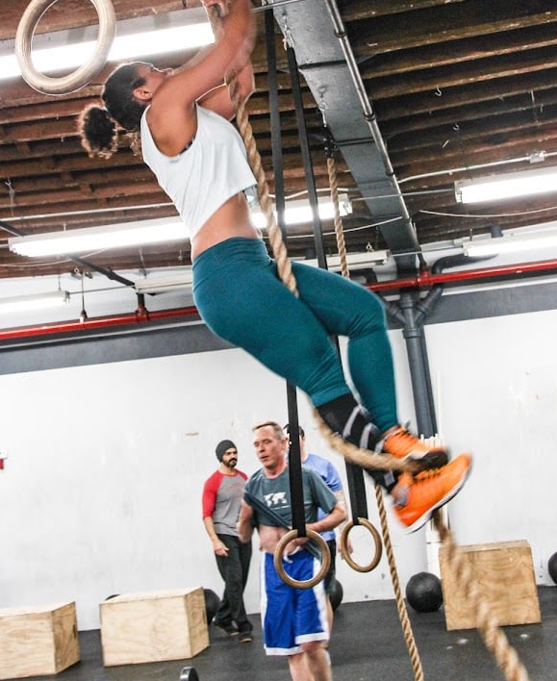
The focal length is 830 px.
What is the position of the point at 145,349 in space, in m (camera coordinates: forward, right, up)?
(9.15, -1.47, -0.10)

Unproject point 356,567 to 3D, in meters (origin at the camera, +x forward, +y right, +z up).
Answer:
(3.31, 0.30, -0.89)

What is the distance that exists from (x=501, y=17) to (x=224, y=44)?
2.59 meters

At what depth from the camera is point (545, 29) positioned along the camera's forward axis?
4.36 metres

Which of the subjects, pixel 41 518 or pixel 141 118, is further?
pixel 41 518

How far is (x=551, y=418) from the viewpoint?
27.4 feet

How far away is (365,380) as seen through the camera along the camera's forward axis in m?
2.05

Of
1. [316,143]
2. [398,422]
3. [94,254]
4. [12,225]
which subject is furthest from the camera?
[94,254]

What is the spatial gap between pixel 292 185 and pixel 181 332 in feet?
9.96

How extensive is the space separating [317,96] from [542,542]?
546 centimetres

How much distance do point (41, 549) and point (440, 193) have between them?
5.55 m

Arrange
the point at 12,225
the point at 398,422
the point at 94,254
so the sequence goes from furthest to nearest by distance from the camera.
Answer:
1. the point at 94,254
2. the point at 12,225
3. the point at 398,422

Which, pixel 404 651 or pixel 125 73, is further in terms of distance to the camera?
pixel 404 651

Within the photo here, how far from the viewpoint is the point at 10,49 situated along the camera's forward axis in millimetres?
3642

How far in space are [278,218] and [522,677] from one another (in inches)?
50.7

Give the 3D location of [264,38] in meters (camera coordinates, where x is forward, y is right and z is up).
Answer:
(4.27, -0.08, 1.59)

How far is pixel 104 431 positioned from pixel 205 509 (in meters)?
2.42

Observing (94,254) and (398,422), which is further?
(94,254)

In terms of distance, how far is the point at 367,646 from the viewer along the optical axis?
20.9ft

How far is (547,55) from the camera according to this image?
15.2 feet

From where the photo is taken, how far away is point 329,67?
4.23m

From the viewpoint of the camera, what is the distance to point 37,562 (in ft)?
29.1

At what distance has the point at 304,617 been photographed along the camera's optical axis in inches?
158
